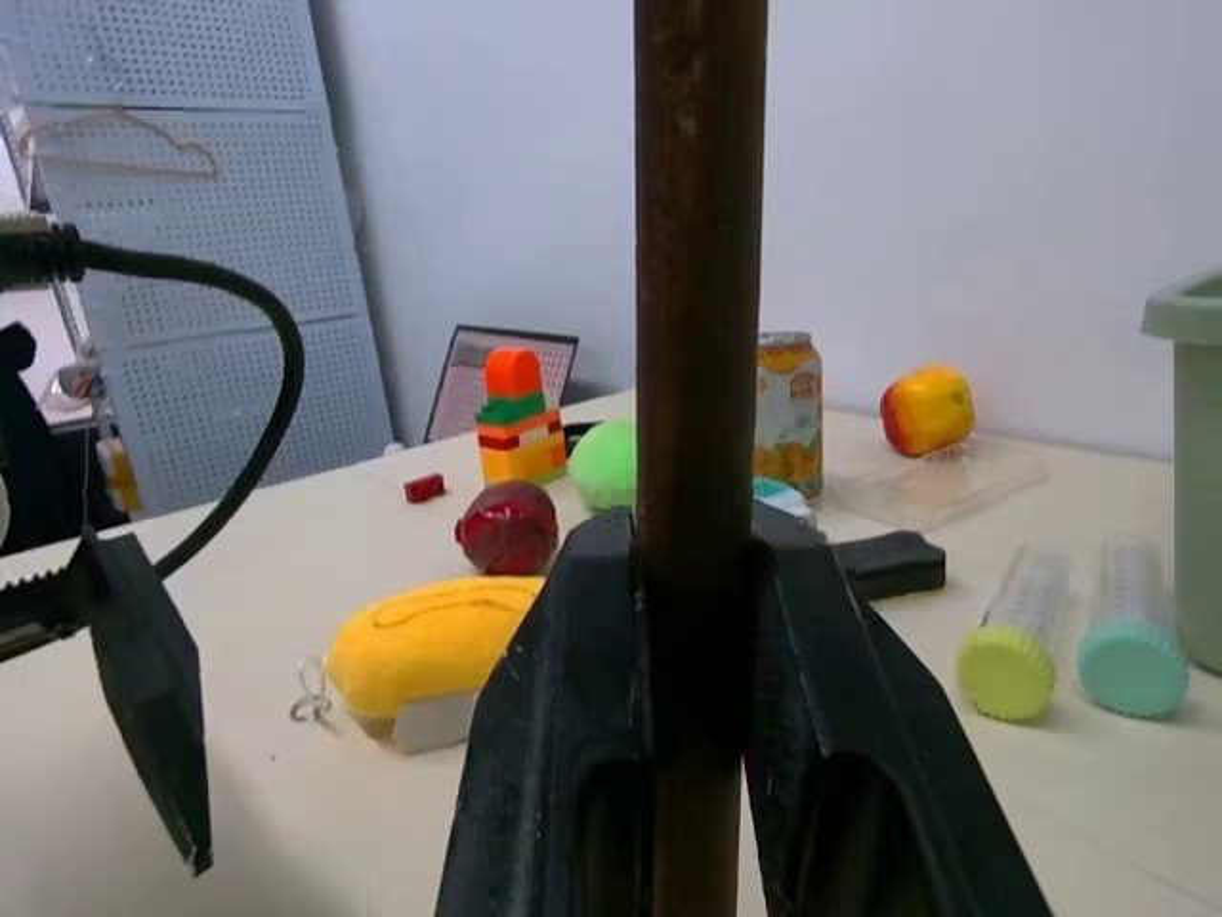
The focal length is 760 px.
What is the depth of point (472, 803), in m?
0.06
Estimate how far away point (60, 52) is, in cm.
106.5
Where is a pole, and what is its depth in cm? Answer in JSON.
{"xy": [697, 46], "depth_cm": 6.5}
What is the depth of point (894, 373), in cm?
69.6
